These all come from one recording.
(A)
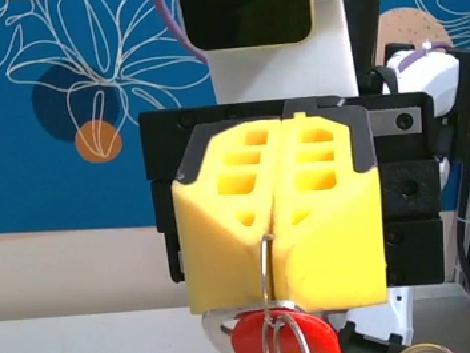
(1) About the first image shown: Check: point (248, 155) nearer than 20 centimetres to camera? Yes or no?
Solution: Yes
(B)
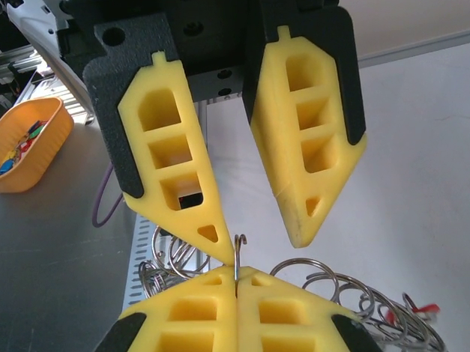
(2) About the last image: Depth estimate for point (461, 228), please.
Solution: 37.3 centimetres.
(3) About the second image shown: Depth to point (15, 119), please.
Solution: Around 70.0 centimetres.
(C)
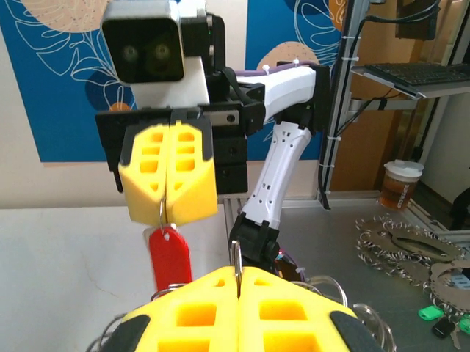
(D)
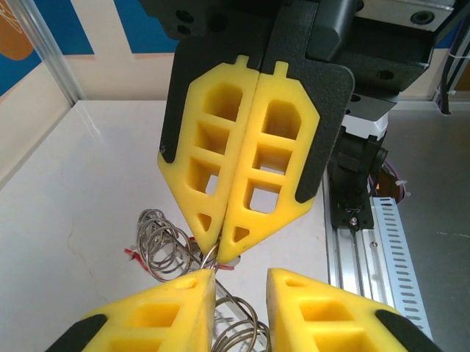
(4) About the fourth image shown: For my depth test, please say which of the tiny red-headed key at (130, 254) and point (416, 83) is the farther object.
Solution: Point (416, 83), by depth.
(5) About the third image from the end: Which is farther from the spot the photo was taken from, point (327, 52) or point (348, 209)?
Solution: Point (348, 209) is further.
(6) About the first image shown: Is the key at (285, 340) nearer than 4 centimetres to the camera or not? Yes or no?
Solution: No
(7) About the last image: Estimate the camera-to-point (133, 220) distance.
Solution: 56.0 centimetres, roughly.
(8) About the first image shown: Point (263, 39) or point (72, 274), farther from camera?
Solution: My answer is point (72, 274).
